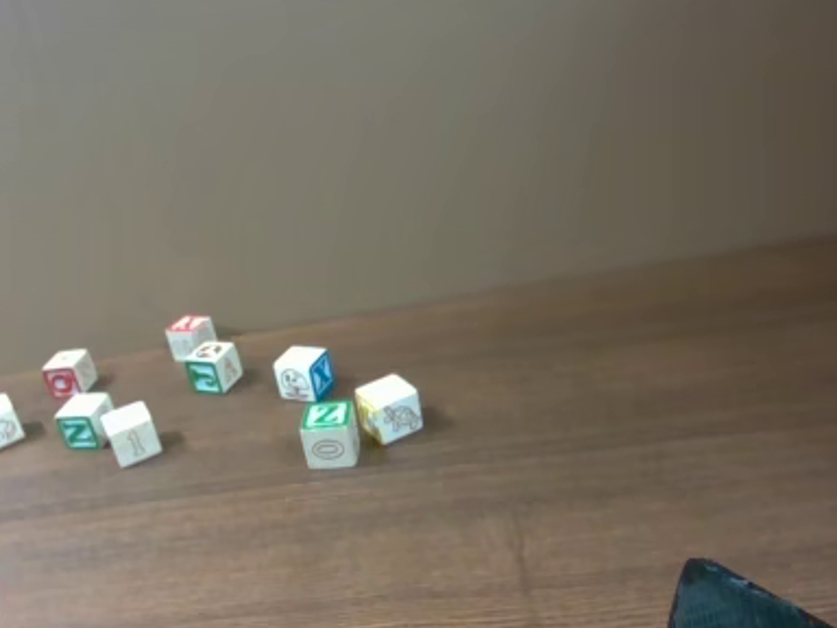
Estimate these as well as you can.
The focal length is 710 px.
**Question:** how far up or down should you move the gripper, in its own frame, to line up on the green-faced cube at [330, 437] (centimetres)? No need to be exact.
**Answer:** down by 16 centimeters

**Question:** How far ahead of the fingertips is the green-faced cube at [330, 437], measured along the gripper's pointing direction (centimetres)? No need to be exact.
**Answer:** 29 centimeters

